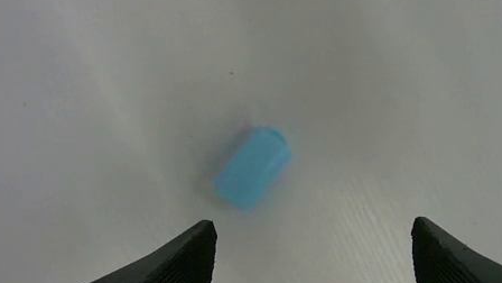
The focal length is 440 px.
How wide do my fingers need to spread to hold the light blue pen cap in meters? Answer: Close to 0.024 metres.
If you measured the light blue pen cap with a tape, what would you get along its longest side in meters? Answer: It's about 0.042 metres long.
